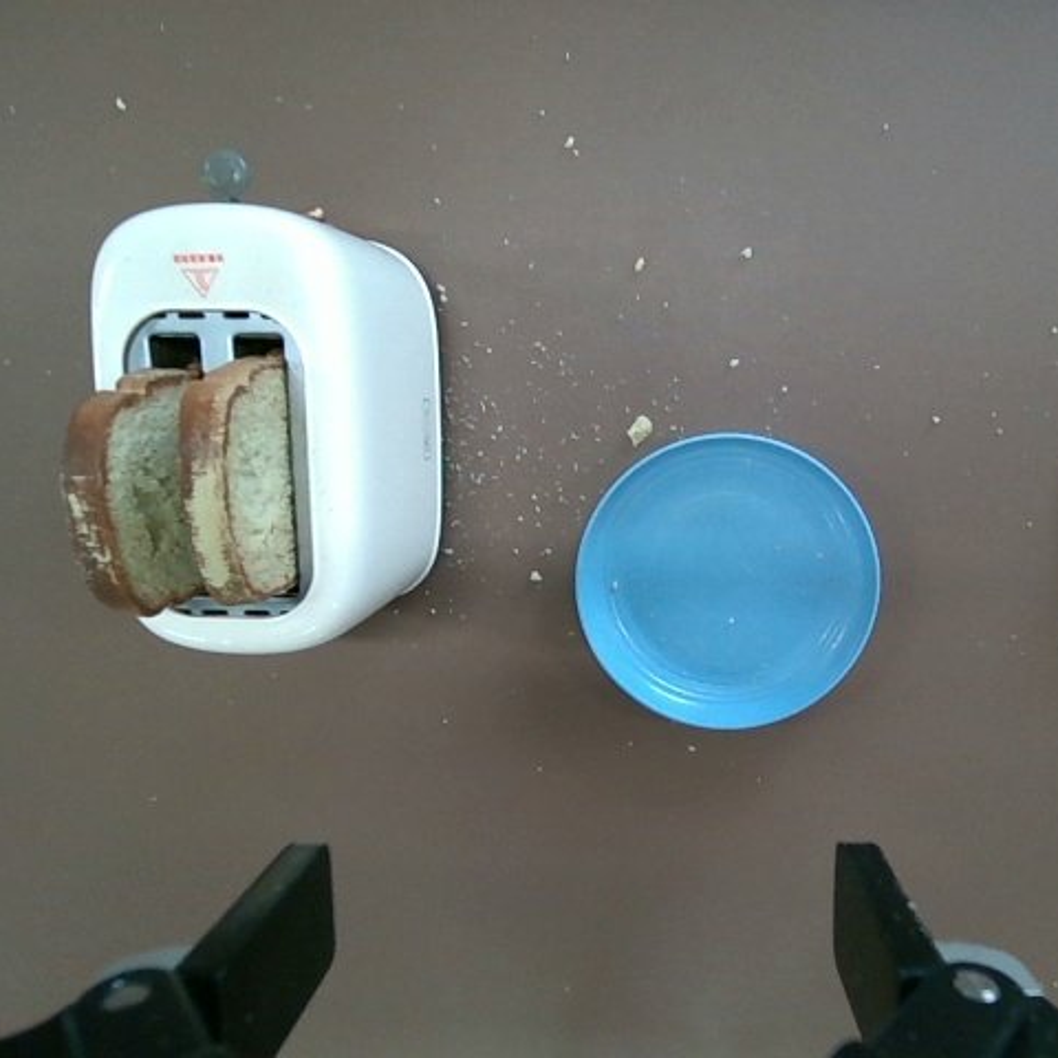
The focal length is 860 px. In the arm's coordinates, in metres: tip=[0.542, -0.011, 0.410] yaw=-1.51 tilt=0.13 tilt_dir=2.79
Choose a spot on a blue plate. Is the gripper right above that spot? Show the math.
Blue plate: pixel (728, 578)
Going straight down, the gripper lands at: (655, 506)
Error right in the picture: about 0.047 m
Error up in the picture: about -0.050 m
Picture right, in the arm's axes = (cos(yaw), sin(yaw)) = (cos(-1.51), sin(-1.51)) = (0.061, -0.998)
Picture up, in the arm's axes = (-sin(yaw), cos(yaw)) = (0.998, 0.061)
Move = error right * picture right + error up * picture up = 0.047 * (0.061, -0.998) + (-0.050) * (0.998, 0.061) = (-0.047, -0.050) m
Goal = tip + move = (0.542, -0.011) + (-0.047, -0.050) = (0.495, -0.061) m
Distance to move = sqrt((-0.047)^2 + (-0.050)^2) = 0.069 m
Lined up (within 0.02 m)? 0.069 >= 0.02, so no
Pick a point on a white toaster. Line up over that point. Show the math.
White toaster: pixel (214, 285)
Going straight down, the gripper lands at: (655, 506)
Error right in the picture: about -0.200 m
Error up in the picture: about 0.133 m
Picture right, in the arm's axes = (cos(yaw), sin(yaw)) = (cos(-1.51), sin(-1.51)) = (0.061, -0.998)
Picture up, in the arm's axes = (-sin(yaw), cos(yaw)) = (0.998, 0.061)
Move = error right * picture right + error up * picture up = -0.200 * (0.061, -0.998) + 0.133 * (0.998, 0.061) = (0.121, 0.208) m
Goal = tip + move = (0.542, -0.011) + (0.121, 0.208) = (0.663, 0.197) m
Distance to move = sqrt(0.121^2 + 0.208^2) = 0.241 m
Lined up to begin with (within 0.02 m)? 0.241 >= 0.02, so no
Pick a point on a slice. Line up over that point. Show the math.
Slice: pixel (239, 479)
Going straight down, the gripper lands at: (655, 506)
Error right in the picture: about -0.169 m
Error up in the picture: about 0.048 m
Picture right, in the arm's axes = (cos(yaw), sin(yaw)) = (cos(-1.51), sin(-1.51)) = (0.061, -0.998)
Picture up, in the arm's axes = (-sin(yaw), cos(yaw)) = (0.998, 0.061)
Move = error right * picture right + error up * picture up = -0.169 * (0.061, -0.998) + 0.048 * (0.998, 0.061) = (0.038, 0.172) m
Goal = tip + move = (0.542, -0.011) + (0.038, 0.172) = (0.580, 0.161) m
Distance to move = sqrt(0.038^2 + 0.172^2) = 0.176 m
Lined up to begin with (within 0.02 m)? 0.176 >= 0.02, so no
